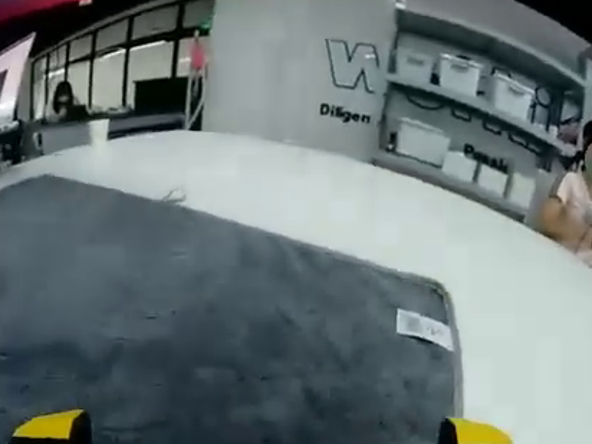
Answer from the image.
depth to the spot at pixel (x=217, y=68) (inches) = 105.2
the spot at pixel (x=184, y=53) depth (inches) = 134.1
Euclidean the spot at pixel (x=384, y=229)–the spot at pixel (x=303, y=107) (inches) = 98.1
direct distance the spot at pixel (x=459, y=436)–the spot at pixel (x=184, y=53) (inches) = 170.3
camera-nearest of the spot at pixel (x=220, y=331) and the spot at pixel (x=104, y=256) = spot at pixel (x=220, y=331)
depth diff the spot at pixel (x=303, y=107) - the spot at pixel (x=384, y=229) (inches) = 88.5
